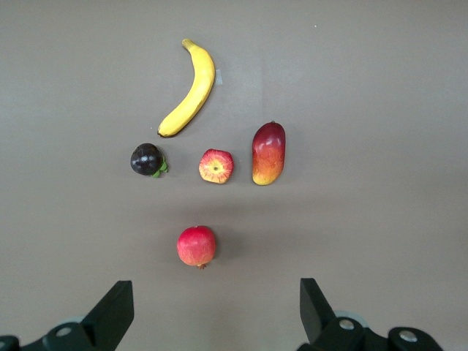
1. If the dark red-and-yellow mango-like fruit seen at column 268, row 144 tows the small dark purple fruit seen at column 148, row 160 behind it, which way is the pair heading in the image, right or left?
right
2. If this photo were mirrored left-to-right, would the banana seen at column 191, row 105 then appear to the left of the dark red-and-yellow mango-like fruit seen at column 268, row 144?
no
